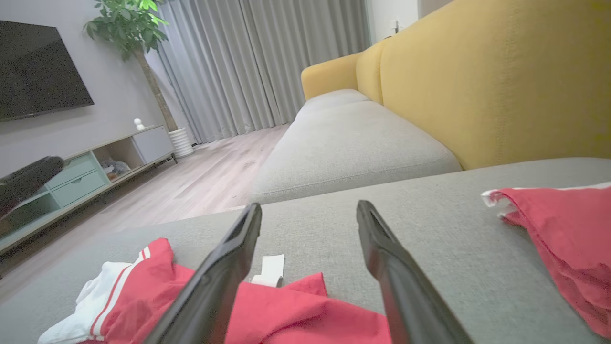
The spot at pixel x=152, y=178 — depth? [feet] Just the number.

8

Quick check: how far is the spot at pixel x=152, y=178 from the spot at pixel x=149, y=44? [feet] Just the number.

5

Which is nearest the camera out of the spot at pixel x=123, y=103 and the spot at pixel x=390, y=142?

spot at pixel x=390, y=142

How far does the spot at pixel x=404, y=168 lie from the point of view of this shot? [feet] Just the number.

2

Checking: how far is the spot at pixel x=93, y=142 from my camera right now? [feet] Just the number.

8

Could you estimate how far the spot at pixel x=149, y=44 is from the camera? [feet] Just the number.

9

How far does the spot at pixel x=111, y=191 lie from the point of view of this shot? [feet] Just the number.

8

